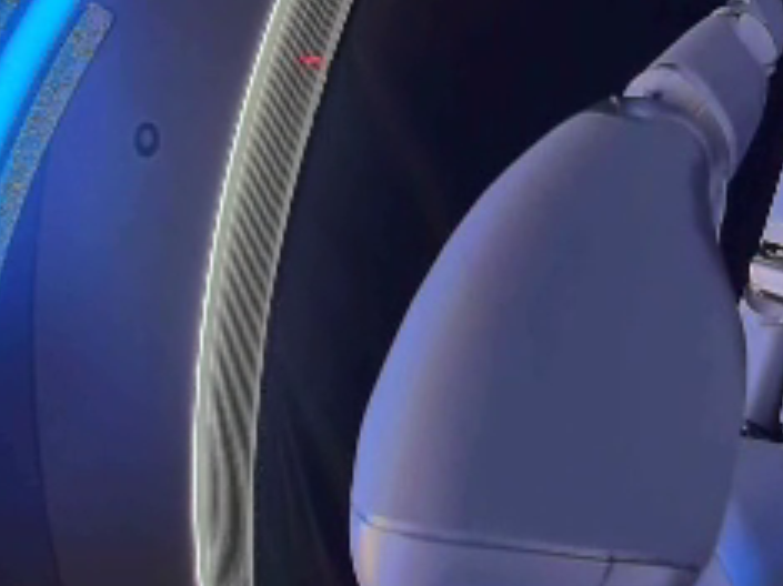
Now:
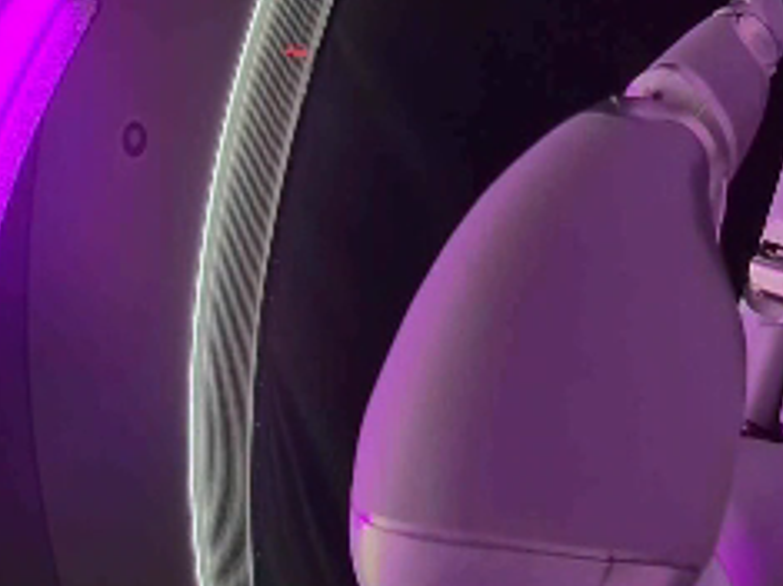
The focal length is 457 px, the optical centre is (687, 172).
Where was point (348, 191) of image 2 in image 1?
[360, 202]
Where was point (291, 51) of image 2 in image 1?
[304, 60]
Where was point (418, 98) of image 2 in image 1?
[432, 113]
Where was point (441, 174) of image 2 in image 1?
[455, 191]
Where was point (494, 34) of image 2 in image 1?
[511, 53]
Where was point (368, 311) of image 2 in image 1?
[378, 324]
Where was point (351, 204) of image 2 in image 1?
[363, 216]
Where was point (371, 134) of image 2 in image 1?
[384, 147]
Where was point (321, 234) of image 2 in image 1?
[332, 244]
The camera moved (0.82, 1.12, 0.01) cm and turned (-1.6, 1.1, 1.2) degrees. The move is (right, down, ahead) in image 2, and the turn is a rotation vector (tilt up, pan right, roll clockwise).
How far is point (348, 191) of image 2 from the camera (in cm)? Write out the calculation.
Match in image 1: (360, 202)
Lens distortion: too large to triangulate
Estimated depth ≈ 73.1 cm
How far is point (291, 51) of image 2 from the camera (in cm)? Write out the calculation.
Match in image 1: (304, 60)
Lens distortion: too large to triangulate
Estimated depth ≈ 87.0 cm
